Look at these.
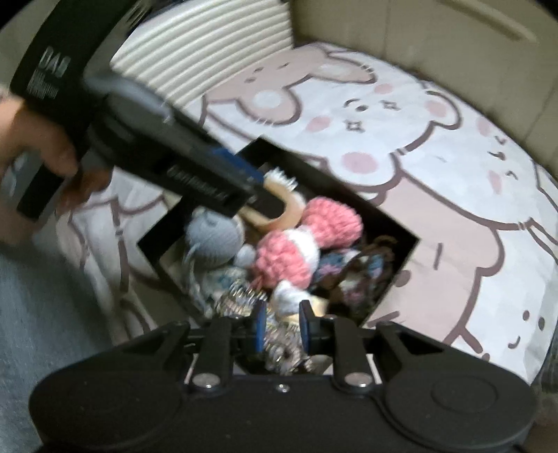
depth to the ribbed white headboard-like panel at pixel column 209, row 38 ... 13.8 inches.
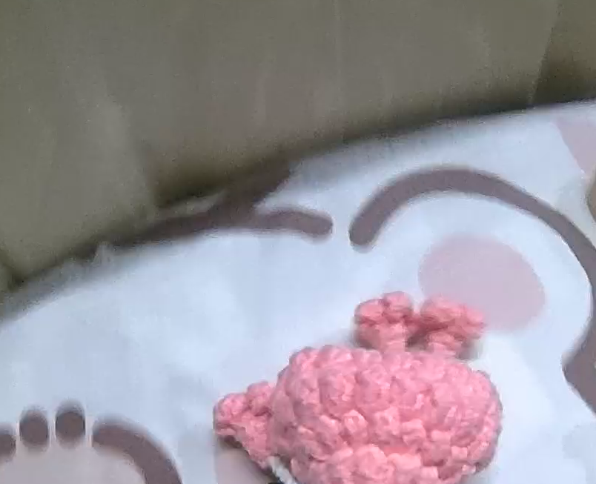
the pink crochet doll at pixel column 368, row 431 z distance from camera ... 4.3 inches.
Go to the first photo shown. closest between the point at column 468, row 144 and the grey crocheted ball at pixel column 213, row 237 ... The grey crocheted ball at pixel column 213, row 237.
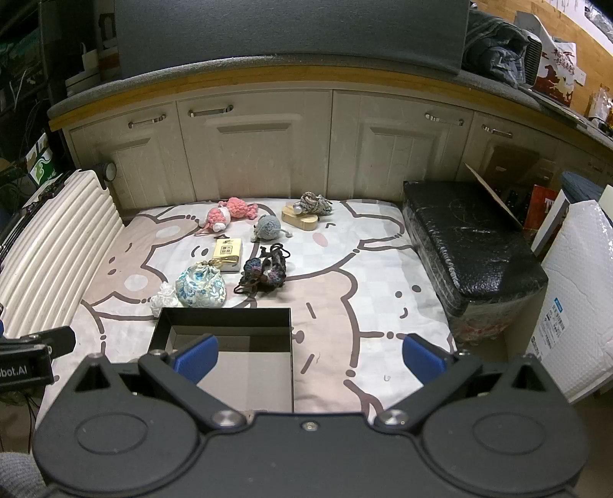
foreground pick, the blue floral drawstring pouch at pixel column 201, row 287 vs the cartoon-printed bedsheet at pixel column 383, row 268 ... The blue floral drawstring pouch.
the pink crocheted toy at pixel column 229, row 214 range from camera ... 23.6 inches.
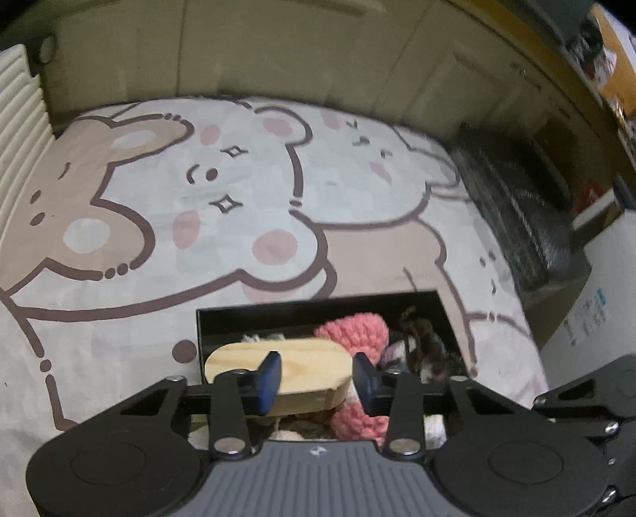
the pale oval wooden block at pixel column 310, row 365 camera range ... 6.8 inches.
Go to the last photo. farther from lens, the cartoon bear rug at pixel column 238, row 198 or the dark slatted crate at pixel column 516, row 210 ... The dark slatted crate.
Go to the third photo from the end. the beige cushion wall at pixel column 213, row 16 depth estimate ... 6.5 inches.
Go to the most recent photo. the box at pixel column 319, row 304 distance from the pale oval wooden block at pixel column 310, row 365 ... 1.9 inches.
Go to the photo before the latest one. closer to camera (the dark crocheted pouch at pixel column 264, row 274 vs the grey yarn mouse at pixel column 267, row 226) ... The dark crocheted pouch.
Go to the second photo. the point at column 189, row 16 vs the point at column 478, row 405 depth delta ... 1.9 inches.
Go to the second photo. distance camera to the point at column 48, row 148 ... 6.4 inches.
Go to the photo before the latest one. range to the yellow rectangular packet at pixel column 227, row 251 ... 20.5 inches.
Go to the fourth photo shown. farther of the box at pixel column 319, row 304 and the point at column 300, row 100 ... The point at column 300, row 100.
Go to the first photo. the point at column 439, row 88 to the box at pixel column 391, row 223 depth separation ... 6.3 inches.
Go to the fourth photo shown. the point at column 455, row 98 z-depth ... 16.9 inches.
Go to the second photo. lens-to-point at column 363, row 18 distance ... 7.1 inches.
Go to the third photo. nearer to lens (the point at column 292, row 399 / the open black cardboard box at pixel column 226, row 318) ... The point at column 292, row 399.
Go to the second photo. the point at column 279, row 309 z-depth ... 7.1 inches.
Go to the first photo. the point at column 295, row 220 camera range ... 8.3 inches.
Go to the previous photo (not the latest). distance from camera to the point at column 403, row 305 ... 18.3 inches.
